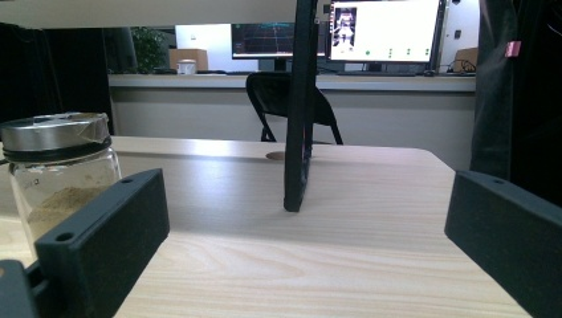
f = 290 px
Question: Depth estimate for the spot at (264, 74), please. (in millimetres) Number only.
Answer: 1089

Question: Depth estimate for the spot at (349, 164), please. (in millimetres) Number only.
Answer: 509

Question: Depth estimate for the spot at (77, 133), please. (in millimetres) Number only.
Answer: 195

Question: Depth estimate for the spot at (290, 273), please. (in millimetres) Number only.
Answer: 239

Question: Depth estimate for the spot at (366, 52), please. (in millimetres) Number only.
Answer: 1759

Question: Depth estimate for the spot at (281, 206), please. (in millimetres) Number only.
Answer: 360

